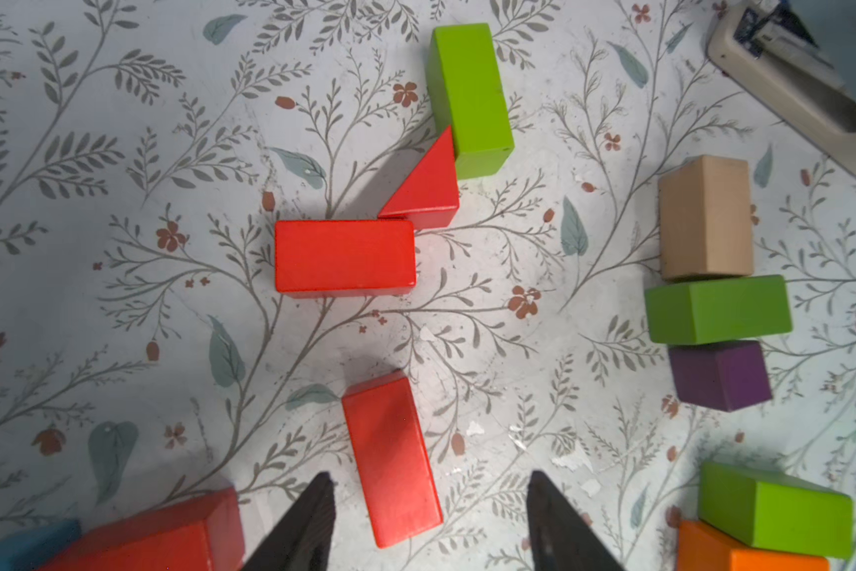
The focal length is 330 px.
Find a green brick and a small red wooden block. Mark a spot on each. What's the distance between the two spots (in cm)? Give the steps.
Green brick: at (466, 92), depth: about 15.9 cm
Small red wooden block: at (336, 258), depth: about 14.2 cm
Gap across the image: about 9.5 cm
Depth gap = 15.9 - 14.2 = 1.7 cm
Total distance = sqrt(gap across the image^2 + depth gap^2) = sqrt(9.5^2 + 1.7^2) = 9.7 cm
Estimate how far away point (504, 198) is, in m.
0.188
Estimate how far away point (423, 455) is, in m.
0.142
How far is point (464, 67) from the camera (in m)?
0.160
